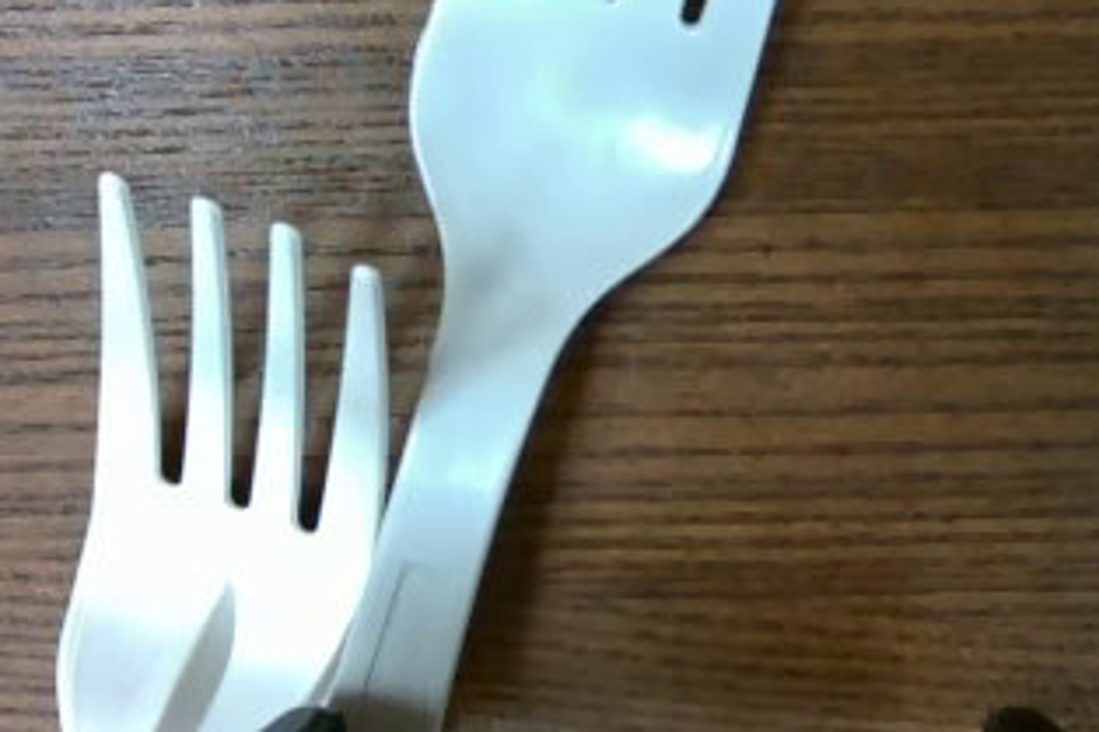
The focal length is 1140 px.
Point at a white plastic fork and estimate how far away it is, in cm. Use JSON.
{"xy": [218, 590], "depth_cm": 10.5}
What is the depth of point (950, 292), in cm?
10.1
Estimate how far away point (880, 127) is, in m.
0.099
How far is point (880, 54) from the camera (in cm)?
9.8
